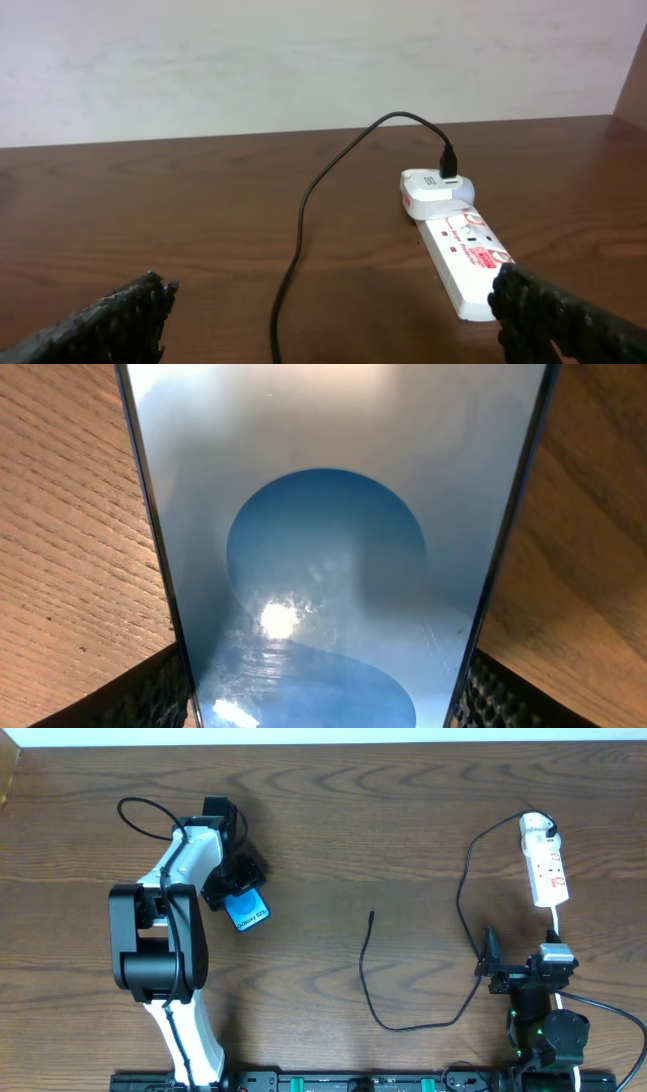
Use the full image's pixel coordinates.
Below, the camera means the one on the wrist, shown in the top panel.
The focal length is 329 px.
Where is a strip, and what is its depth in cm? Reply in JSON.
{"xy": [465, 248], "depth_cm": 29.9}
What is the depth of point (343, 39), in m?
0.536
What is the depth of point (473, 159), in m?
0.497
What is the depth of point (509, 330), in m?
0.087
